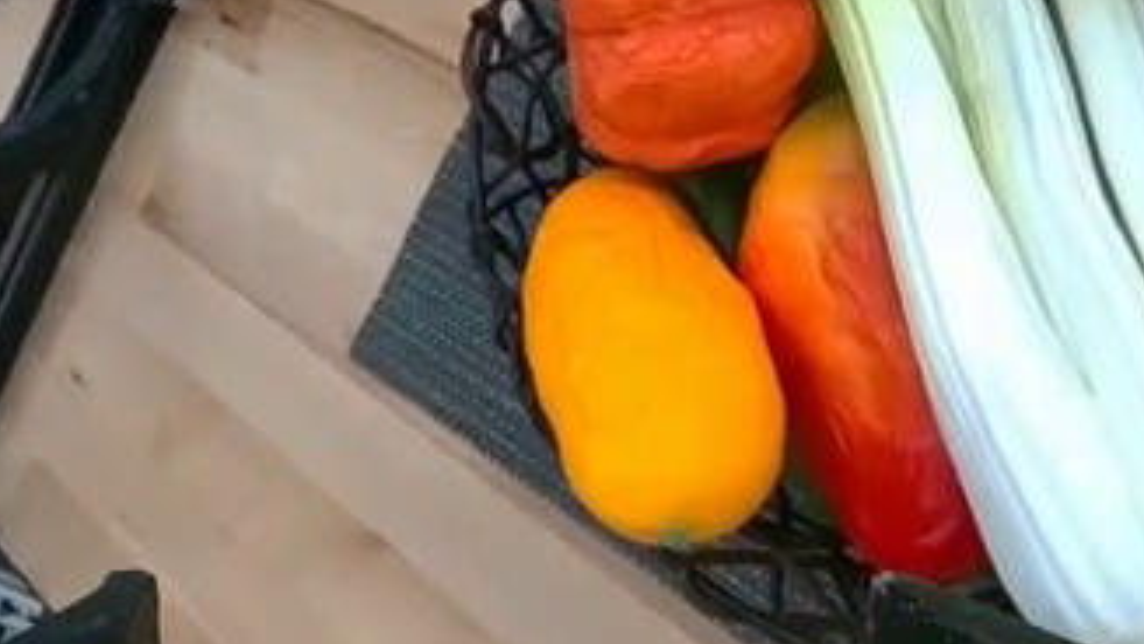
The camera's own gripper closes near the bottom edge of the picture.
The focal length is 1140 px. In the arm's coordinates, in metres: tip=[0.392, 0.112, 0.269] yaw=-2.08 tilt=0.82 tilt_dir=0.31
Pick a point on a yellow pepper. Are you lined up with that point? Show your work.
Yellow pepper: at (655, 358)
Spot straight below the gripper: (1064, 614)
Gap right in the image ≈ -0.055 m
Gap up in the image ≈ 0.057 m
Image right, in the arm's axes = (cos(yaw), sin(yaw)) = (cos(-2.08), sin(-2.08)) = (-0.487, -0.873)
Image up, in the arm's axes = (-sin(yaw), cos(yaw)) = (0.873, -0.487)
Move = gap right × image right + gap up × image up = -0.055 × (-0.487, -0.873) + 0.057 × (0.873, -0.487) = (0.077, 0.020) m
New position = tip + move = (0.392, 0.112) + (0.077, 0.020) = (0.469, 0.132) m
Distance to move = √(0.077² + 0.020²) = 0.080 m
Lined up (within 0.02 m)? 0.080 ≥ 0.02, so no
